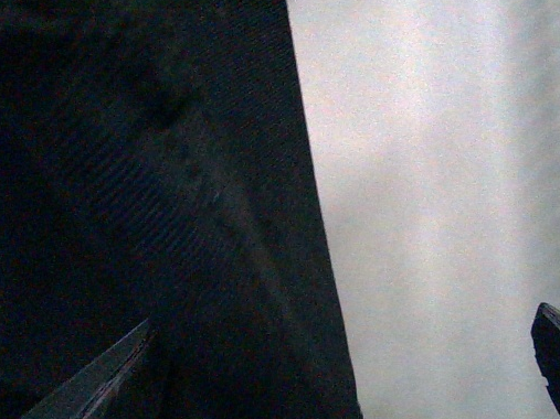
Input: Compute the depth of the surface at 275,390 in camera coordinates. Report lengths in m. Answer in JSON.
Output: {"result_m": 0.10}
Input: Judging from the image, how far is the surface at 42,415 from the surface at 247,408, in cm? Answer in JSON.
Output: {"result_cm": 4}
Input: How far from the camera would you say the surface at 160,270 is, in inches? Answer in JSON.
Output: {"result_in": 3}
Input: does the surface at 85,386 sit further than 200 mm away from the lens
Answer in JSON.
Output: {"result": false}
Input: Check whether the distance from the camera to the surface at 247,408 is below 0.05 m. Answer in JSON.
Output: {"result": false}
